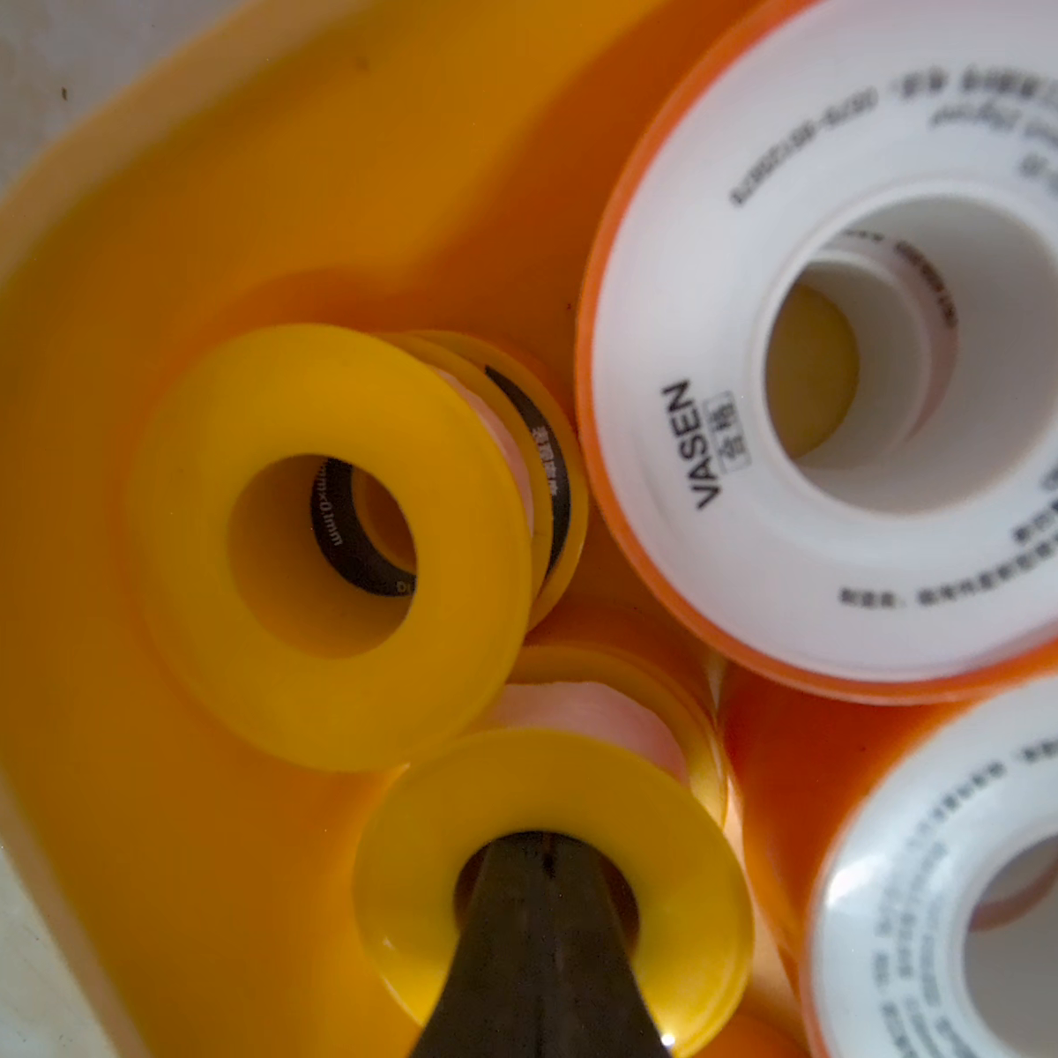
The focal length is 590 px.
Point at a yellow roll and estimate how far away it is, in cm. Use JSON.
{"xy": [346, 677], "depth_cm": 8.0}
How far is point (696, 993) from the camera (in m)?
0.08
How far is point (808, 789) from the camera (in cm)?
7.9
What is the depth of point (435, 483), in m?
0.07
